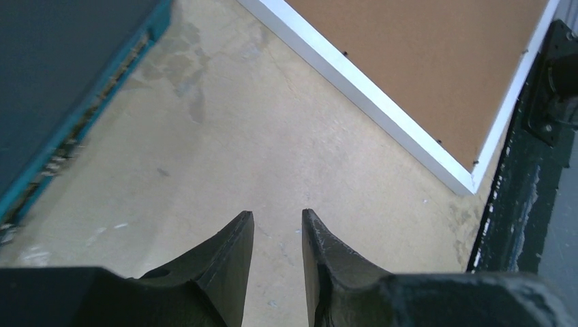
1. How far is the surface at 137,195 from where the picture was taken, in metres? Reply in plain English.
The surface at 137,195 sits 0.242 metres from the camera.
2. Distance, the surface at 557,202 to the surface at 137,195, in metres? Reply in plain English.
The distance separating the surface at 557,202 and the surface at 137,195 is roughly 0.556 metres.
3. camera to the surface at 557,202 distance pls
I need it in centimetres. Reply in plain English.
The depth of the surface at 557,202 is 43.0 centimetres.
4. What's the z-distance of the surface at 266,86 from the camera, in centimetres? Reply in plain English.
Seen from the camera, the surface at 266,86 lies at a depth of 28.9 centimetres.
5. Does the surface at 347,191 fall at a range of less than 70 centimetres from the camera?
yes
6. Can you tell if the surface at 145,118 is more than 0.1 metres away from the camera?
yes
